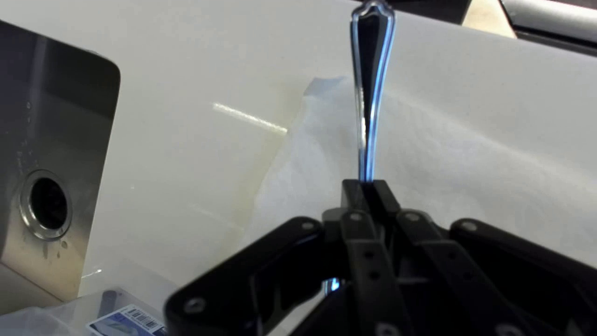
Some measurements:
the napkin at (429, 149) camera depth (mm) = 207
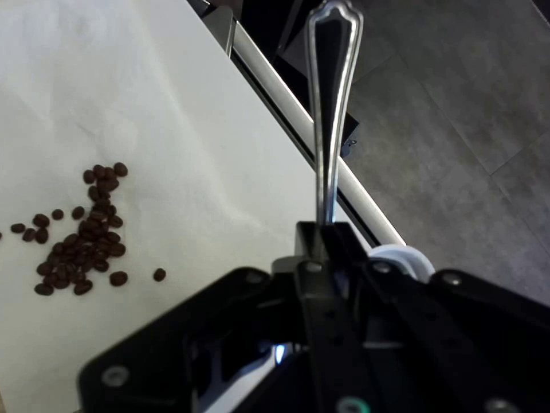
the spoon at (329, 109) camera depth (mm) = 150
